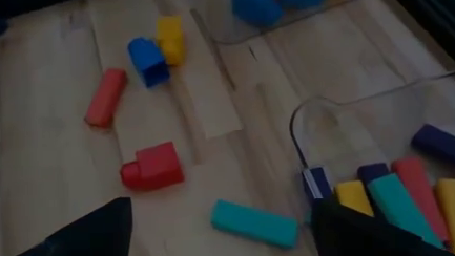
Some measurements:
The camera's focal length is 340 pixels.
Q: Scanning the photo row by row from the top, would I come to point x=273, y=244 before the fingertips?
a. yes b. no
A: b
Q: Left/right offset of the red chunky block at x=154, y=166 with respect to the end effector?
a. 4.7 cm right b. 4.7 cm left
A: b
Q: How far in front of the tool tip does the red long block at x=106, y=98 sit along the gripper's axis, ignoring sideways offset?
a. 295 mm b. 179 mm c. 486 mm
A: a
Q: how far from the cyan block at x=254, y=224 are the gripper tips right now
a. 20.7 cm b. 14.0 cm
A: a
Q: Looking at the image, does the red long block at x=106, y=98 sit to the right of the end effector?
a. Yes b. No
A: b
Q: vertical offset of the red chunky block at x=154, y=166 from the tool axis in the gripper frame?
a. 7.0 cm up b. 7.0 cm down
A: b
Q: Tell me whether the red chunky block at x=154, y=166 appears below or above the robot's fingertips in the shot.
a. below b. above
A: b
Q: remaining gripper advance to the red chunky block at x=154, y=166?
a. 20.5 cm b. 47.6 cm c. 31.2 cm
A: a
